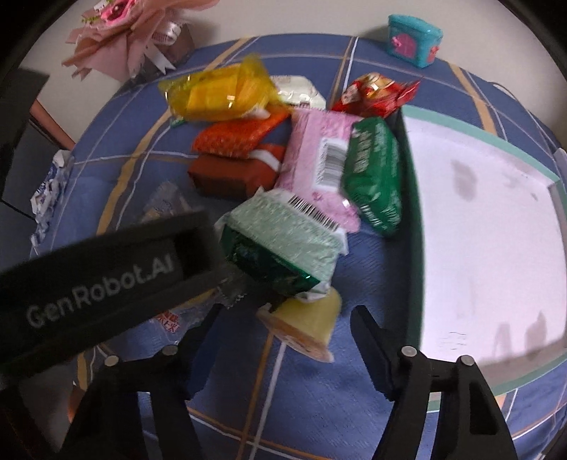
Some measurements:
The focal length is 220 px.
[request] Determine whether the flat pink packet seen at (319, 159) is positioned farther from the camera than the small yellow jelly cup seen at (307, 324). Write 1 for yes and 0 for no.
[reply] 1
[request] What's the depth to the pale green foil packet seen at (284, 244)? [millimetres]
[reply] 103 millimetres
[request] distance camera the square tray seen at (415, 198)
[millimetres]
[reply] 123 millimetres
